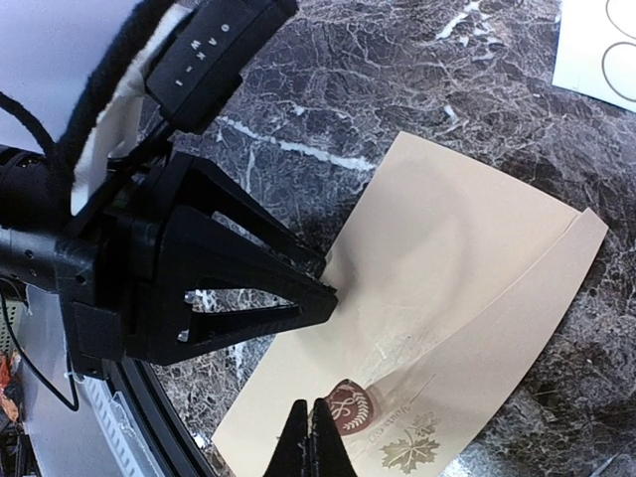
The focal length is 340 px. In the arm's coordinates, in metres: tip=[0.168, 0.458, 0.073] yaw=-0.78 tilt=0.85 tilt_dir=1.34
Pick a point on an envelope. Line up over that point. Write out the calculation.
Envelope: pixel (458, 267)
Spot straight below the gripper: (377, 381)
Gap right in the picture: about 0.038 m
Gap up in the picture: about 0.049 m
Picture right, in the arm's axes = (cos(yaw), sin(yaw)) = (cos(-0.78), sin(-0.78)) = (0.711, -0.703)
Picture up, in the arm's axes = (-sin(yaw), cos(yaw)) = (0.703, 0.711)
Move = gap right * picture right + gap up * picture up = 0.038 * (0.711, -0.703) + 0.049 * (0.703, 0.711) = (0.061, 0.008) m
Target = tip + move = (0.168, 0.458) + (0.061, 0.008) = (0.229, 0.466) m
Distance to move = sqrt(0.061^2 + 0.008^2) = 0.062 m
Lined up to begin with (within 0.02 m)? 0.062 >= 0.02, so no
